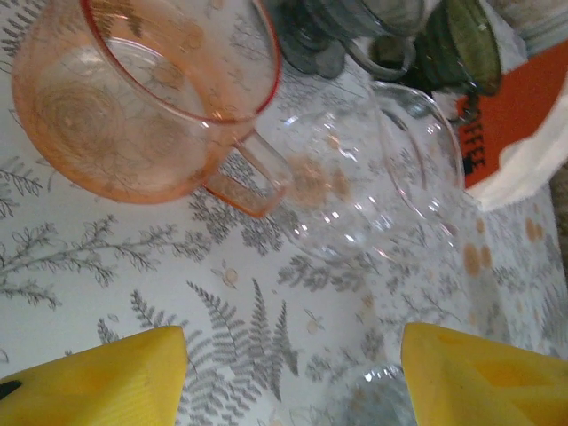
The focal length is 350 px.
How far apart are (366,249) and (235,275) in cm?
12.6

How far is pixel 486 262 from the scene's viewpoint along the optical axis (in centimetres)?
42.7

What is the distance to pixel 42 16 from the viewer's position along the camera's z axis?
171 millimetres

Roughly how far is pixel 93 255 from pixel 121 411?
12.5 cm

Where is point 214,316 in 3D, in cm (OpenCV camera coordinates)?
(-4.2, 5.9, 20.0)

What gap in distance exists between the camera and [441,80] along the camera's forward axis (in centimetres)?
30.3

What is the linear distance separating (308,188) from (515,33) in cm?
67.1

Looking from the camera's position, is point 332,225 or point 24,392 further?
point 332,225

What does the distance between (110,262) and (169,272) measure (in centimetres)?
3.1

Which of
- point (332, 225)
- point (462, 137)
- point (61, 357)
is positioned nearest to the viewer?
point (61, 357)

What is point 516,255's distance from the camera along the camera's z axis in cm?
48.8

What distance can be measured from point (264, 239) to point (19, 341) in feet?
0.442

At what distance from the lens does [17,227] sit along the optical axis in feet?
0.495

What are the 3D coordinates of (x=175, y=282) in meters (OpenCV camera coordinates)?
(-0.061, 0.038, 0.189)

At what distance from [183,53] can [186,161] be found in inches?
2.78

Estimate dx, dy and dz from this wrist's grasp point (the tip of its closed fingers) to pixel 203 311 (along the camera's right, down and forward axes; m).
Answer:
(-0.049, 0.022, 0.103)

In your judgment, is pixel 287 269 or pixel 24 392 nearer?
pixel 24 392

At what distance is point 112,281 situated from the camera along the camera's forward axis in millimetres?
170

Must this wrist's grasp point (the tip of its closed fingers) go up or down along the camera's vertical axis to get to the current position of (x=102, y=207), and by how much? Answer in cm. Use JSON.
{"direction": "up", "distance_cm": 3.8}

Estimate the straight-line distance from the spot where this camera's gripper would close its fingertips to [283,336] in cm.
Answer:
14.1

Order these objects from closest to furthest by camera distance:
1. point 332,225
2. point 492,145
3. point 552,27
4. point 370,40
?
point 332,225
point 370,40
point 492,145
point 552,27

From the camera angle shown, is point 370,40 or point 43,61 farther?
point 370,40

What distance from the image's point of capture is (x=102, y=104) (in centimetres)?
18.1

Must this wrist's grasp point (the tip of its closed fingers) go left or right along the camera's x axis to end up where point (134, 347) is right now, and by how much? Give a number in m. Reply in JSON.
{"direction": "left", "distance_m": 0.036}

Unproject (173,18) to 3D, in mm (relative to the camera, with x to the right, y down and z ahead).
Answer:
(-71, -123, 215)

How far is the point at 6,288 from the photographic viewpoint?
0.477ft

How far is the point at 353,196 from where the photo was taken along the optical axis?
0.958ft
